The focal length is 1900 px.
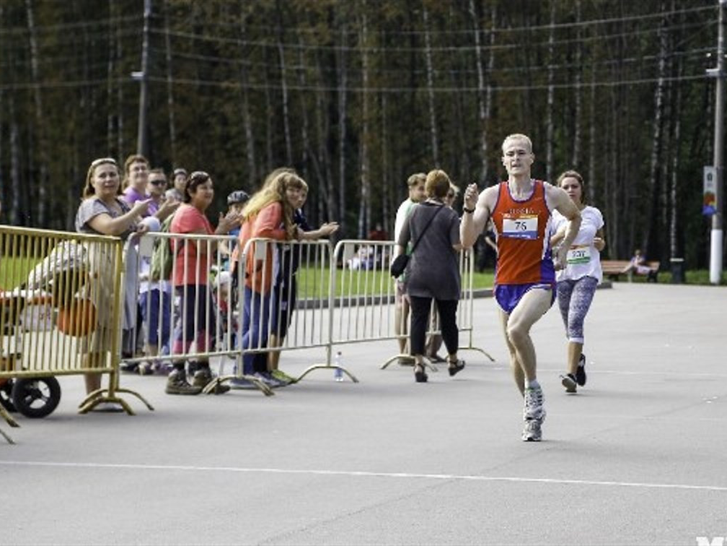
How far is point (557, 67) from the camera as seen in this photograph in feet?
215

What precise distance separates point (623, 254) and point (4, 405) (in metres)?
54.1

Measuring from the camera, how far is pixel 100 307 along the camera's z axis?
46.5 ft

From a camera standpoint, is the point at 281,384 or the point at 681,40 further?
the point at 681,40

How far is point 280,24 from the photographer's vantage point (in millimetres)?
71027

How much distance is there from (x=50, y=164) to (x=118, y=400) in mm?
59961

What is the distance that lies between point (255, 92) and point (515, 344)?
59555 millimetres

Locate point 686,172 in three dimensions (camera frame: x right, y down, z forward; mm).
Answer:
(12772, -3953, 75274)

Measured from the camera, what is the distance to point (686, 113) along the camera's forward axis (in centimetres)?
7459

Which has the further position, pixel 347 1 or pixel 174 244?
pixel 347 1

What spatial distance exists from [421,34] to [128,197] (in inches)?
1981

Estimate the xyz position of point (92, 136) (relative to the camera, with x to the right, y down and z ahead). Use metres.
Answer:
(-10.38, -5.24, 73.09)

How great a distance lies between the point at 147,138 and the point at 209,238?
38.0 m

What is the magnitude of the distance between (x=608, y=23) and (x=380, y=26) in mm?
8716

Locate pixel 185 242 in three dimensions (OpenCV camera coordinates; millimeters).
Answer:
(-1501, -259, 16091)

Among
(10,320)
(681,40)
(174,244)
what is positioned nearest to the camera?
(10,320)

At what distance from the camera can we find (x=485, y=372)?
1873cm

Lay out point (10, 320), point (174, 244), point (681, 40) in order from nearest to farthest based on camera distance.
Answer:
1. point (10, 320)
2. point (174, 244)
3. point (681, 40)

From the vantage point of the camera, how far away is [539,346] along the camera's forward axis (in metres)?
22.5

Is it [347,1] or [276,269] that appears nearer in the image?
[276,269]

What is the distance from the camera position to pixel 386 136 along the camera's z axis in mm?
69308

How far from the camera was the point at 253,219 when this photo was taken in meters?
17.2

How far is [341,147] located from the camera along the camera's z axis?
71.9m
